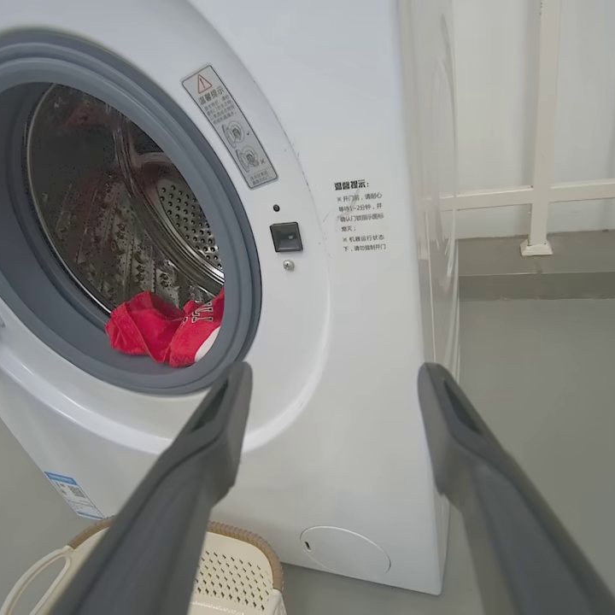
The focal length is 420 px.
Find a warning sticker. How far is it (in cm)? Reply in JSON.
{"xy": [206, 88], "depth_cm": 25.9}
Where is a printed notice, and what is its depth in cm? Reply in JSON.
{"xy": [361, 210], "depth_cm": 25.2}
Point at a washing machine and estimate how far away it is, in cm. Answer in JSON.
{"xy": [54, 156], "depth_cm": 48.6}
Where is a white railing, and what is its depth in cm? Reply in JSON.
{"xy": [547, 193], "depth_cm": 88.7}
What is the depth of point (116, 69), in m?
0.269
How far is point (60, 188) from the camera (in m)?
0.511
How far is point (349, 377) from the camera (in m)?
0.322
